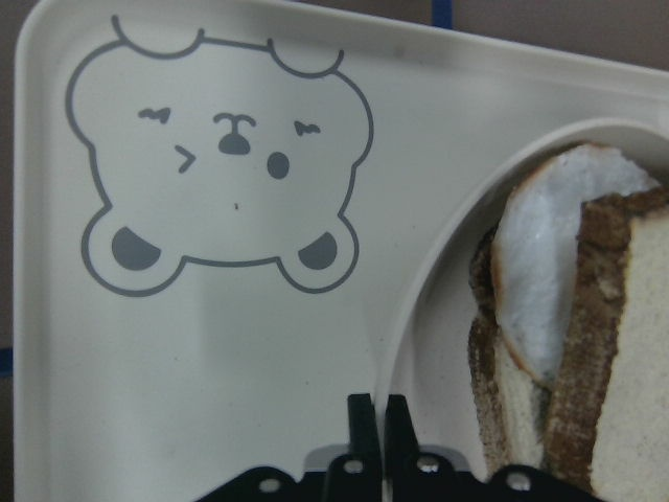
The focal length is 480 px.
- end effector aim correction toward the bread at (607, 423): 8 centimeters to the right; 0 centimeters up.
